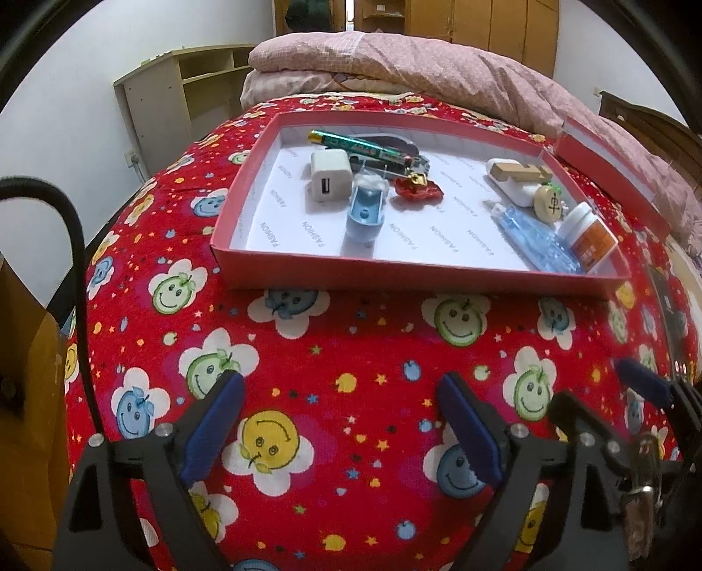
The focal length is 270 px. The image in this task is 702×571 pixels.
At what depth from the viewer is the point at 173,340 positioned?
120 millimetres

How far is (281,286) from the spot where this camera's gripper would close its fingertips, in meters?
0.051

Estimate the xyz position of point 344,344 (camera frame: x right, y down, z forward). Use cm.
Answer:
(0.2, 2.0, 12.3)

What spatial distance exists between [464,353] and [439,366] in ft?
0.050

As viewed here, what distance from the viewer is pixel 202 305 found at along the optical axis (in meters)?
0.132

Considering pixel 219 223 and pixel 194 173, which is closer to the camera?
pixel 219 223

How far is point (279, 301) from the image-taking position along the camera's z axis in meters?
0.134

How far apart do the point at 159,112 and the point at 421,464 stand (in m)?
1.450

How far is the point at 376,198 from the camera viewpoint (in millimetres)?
156

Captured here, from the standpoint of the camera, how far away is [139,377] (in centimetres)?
10.7

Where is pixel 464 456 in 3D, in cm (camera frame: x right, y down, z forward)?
(5.4, 6.8, 9.3)

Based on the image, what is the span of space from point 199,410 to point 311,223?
121 mm

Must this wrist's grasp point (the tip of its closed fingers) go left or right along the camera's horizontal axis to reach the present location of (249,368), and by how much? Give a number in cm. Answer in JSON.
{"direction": "left", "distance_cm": 4.1}

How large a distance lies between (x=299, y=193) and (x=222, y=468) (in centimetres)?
17.1

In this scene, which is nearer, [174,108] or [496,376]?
[496,376]

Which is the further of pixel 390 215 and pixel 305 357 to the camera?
pixel 390 215

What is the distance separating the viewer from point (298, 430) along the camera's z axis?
0.338 ft

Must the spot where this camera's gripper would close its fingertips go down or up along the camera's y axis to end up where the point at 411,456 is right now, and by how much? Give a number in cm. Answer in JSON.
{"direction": "down", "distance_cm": 3.0}

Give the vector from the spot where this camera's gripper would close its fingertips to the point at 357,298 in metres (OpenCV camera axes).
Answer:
(0.009, -0.036, 0.004)

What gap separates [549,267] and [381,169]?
0.458 feet

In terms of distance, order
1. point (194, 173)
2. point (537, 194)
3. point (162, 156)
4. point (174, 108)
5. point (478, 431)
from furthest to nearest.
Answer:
point (162, 156) → point (174, 108) → point (194, 173) → point (537, 194) → point (478, 431)

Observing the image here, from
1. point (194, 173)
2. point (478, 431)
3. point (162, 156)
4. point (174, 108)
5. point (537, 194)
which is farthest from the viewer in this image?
point (162, 156)

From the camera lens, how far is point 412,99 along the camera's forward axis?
0.389m

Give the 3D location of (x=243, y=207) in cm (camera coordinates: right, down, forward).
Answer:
(-5.7, -5.5, 14.7)

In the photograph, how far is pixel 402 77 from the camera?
19.15 inches

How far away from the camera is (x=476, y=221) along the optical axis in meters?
0.163

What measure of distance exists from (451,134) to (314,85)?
55.3 centimetres
